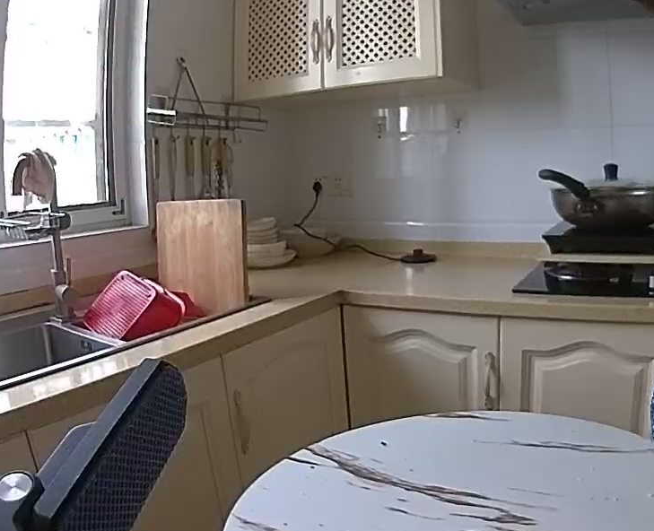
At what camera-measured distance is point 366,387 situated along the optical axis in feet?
4.982

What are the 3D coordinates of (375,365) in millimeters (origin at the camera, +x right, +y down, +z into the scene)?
(126, 269, 1494)

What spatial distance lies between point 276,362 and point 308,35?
110.6 centimetres

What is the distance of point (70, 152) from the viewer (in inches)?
58.87

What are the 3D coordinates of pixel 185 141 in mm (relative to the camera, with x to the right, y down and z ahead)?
(-457, -382, 1720)

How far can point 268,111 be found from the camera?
2031mm

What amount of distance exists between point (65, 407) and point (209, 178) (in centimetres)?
112.6

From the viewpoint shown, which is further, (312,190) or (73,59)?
(312,190)

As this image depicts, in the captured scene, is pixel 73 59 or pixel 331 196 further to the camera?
pixel 331 196

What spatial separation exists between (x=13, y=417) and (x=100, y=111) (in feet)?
3.602

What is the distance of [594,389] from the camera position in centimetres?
122.9

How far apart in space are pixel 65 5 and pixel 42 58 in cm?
18.4

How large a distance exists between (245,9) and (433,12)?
760 mm

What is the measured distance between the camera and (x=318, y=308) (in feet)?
4.502

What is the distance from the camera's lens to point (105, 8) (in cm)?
152.4

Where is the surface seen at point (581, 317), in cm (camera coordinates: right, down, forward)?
(58.9, 13.0, 121.8)

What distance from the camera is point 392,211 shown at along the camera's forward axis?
2.028m

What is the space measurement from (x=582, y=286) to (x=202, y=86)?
1317 mm

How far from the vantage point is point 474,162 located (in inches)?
72.38

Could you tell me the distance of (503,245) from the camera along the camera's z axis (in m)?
1.795

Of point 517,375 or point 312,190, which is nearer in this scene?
point 517,375
